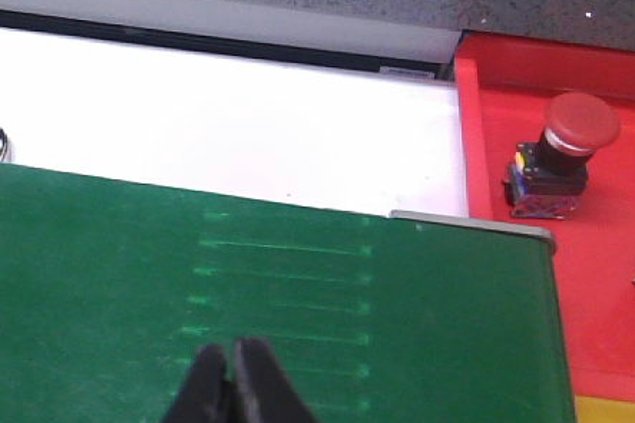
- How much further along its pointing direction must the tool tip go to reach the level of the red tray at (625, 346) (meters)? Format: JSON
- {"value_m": 0.217}
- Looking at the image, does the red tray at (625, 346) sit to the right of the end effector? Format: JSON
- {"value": true}
